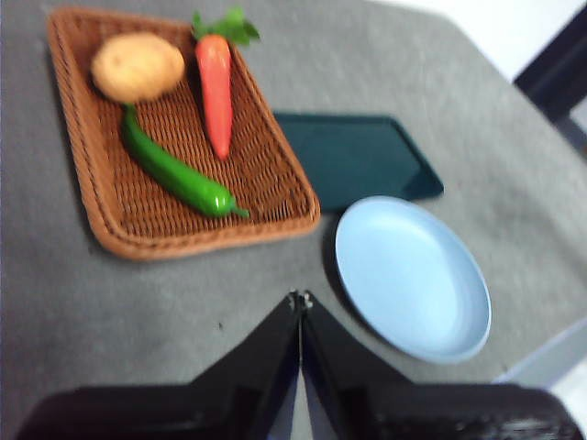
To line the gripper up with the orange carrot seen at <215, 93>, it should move 91mm to the left and 43mm up.
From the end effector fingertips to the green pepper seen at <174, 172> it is 270mm.
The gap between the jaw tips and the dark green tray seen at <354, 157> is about 440mm.
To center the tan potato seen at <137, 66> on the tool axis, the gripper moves 156mm to the left and 70mm up.
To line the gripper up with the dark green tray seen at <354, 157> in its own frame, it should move 72mm to the right and 43mm down.
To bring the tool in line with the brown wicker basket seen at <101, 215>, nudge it left.
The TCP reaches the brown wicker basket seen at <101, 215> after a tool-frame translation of 136mm to the left, 26mm down and 154mm forward.
